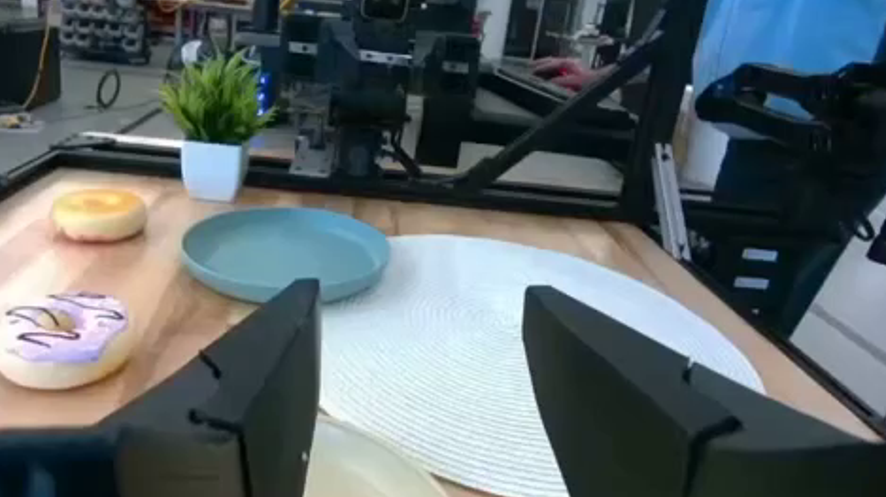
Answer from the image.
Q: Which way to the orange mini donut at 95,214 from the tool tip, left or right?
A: left
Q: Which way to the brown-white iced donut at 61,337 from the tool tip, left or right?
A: left
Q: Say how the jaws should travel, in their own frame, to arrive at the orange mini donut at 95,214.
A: left: 22.5 centimeters, then down: 11.2 centimeters, then forward: 33.7 centimeters
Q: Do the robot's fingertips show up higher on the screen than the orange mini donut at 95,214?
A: no
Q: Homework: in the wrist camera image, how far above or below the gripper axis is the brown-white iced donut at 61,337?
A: down: 11.8 centimeters
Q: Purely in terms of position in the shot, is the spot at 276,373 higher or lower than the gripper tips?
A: lower
